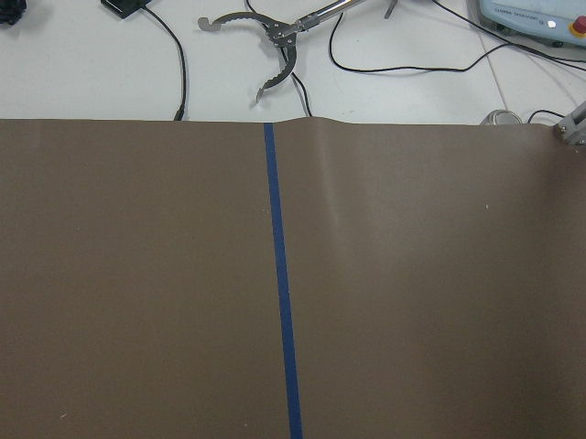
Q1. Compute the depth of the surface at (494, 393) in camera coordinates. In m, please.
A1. About 0.391 m from the camera.

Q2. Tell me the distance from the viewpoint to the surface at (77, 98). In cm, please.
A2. Maybe 57.3 cm.

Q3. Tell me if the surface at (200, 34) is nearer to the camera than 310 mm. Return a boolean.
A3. false

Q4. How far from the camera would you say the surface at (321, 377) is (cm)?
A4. 37.3 cm or so.

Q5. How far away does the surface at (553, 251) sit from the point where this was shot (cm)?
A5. Looks like 46.5 cm.

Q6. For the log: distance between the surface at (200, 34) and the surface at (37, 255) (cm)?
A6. They're about 42.8 cm apart.

